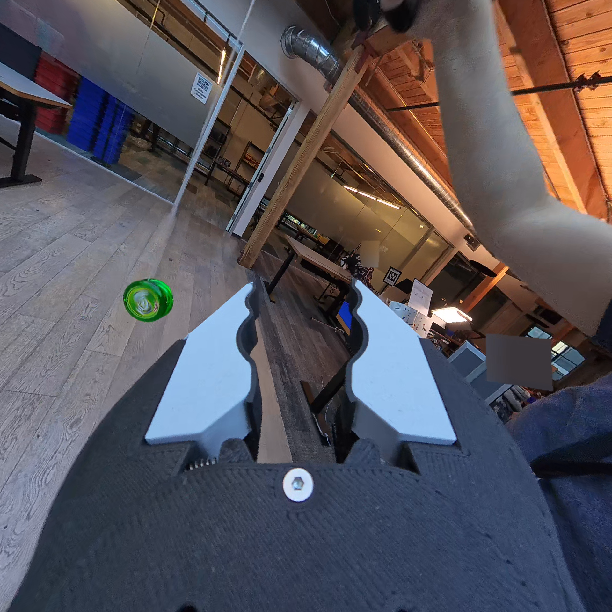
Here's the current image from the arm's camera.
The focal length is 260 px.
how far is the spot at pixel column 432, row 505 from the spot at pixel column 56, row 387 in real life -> That's roughly 156.4 cm.
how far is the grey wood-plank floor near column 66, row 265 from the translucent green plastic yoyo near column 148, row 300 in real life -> That's roughly 170.4 cm.
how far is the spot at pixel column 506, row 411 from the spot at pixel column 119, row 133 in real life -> That's roughly 556.9 cm.
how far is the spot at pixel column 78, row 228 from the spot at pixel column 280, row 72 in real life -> That's roughly 344.1 cm.
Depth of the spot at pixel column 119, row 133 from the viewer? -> I'd estimate 385.4 cm.
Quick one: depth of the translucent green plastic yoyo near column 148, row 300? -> 60.0 cm or so.
